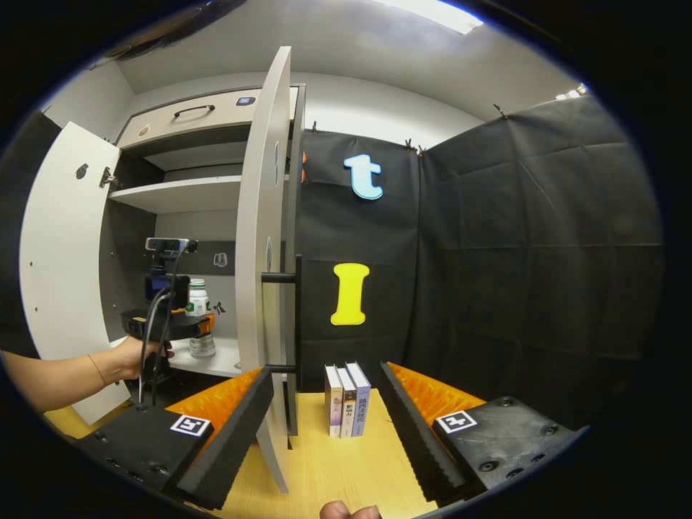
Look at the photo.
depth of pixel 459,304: 89.7 centimetres
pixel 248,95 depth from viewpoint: 40.1 centimetres
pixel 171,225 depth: 63.1 centimetres
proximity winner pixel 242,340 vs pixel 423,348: Pixel 242,340
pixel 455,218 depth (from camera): 97.4 centimetres
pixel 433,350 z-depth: 97.4 centimetres
